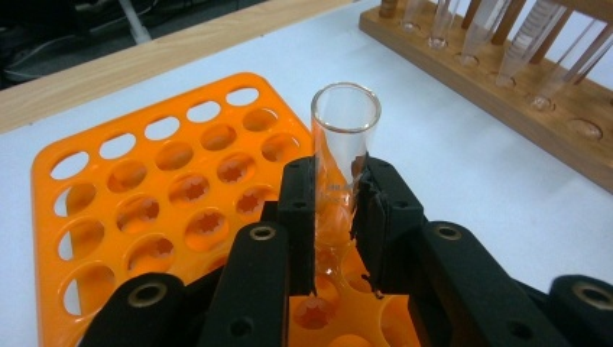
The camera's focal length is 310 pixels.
The orange rack near 130,195 — depth? Roughly is fine.
=> Roughly 0.14m
Which object, pixel 117,16 or pixel 524,114, has more distance to the camera?
=> Pixel 117,16
camera to pixel 545,41 distance pls
Roughly is fine.
=> Roughly 0.22m
What's the range from the camera to pixel 425,81? Roughly is fine.
=> Roughly 0.25m
What distance separates pixel 433,113 from the camera? Roughly is fine.
=> Roughly 0.23m
Report the point-to-point distance between pixel 545,41 and the orange rack near 130,195. Roughly is fine.
=> Roughly 0.28m
Would you say pixel 188,263 or pixel 233,120 is farther from the camera?
=> Pixel 233,120
